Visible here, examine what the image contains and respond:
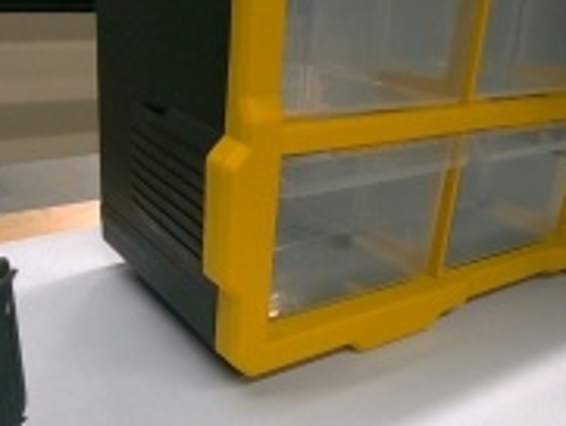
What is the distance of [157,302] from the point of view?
1.222 feet

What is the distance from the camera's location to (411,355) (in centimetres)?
34.5

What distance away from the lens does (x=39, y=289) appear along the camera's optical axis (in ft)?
1.228

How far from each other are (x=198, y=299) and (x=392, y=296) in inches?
4.08

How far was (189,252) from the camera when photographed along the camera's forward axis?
1.015 feet

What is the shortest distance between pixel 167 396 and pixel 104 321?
7.3cm

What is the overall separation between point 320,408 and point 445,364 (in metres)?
0.078

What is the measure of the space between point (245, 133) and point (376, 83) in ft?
0.257

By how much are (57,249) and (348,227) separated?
19.8 centimetres

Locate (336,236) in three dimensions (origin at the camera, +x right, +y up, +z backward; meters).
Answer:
(0.025, -0.011, -0.326)

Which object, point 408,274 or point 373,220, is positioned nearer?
point 373,220

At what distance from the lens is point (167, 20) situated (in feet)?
0.966

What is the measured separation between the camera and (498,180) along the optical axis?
0.390 meters

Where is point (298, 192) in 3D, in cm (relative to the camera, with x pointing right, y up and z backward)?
(0.6, 0.8, -28.1)

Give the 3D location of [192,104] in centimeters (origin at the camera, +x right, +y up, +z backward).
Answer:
(-3.8, 4.5, -28.6)

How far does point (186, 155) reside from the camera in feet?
0.974

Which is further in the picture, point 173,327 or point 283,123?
point 173,327

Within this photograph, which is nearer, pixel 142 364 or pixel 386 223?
pixel 142 364

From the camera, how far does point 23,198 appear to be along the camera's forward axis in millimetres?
1812

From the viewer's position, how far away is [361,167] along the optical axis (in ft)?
0.990

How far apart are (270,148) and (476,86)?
0.136 m

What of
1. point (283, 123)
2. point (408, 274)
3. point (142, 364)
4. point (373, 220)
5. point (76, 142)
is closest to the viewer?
point (283, 123)

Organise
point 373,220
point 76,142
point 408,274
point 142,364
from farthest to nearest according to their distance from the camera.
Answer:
point 76,142 → point 408,274 → point 373,220 → point 142,364
